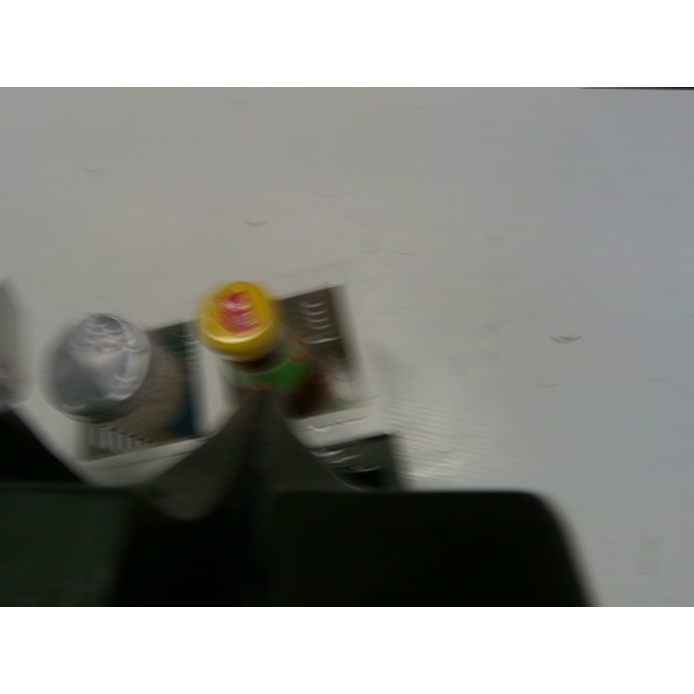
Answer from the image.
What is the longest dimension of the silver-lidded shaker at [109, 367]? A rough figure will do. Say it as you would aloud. eight centimetres
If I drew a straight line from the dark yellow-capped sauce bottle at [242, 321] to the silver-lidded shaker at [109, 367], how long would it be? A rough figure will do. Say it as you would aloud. nine centimetres
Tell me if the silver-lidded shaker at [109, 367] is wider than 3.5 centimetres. yes
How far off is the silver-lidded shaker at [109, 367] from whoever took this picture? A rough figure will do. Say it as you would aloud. twenty-six centimetres
